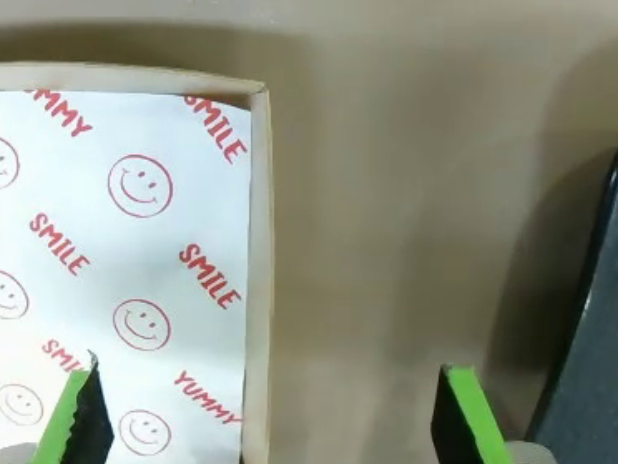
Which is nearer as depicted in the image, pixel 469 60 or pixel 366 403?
pixel 469 60

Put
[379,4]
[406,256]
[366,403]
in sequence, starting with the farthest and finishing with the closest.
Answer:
1. [366,403]
2. [406,256]
3. [379,4]

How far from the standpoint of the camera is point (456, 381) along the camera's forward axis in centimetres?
12.4

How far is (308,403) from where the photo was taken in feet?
0.598

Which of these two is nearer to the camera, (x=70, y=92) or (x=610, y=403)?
(x=70, y=92)

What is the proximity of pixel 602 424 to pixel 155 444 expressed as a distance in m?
0.148

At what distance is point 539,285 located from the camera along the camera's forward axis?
0.530 ft

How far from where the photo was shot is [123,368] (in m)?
0.177

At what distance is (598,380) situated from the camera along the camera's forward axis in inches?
6.65

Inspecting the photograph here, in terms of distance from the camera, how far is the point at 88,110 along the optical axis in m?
0.143

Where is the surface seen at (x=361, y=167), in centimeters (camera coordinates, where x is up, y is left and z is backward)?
(1.6, -1.3, -15.0)

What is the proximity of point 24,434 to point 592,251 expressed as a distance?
7.59 inches

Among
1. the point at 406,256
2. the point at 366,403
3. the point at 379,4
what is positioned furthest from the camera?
the point at 366,403

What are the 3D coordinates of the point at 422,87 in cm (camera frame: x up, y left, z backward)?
(3.4, -2.8, -14.1)

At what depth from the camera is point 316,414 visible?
0.603 feet

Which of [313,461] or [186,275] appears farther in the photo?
[313,461]

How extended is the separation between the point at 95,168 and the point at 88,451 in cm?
7.3

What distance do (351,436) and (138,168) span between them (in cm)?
10.7

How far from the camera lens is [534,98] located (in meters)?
0.141

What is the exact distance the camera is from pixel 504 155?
0.147m

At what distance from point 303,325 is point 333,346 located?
0.037 feet

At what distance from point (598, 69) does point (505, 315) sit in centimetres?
7.2

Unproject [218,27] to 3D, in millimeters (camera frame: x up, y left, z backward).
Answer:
(49, 21, -137)
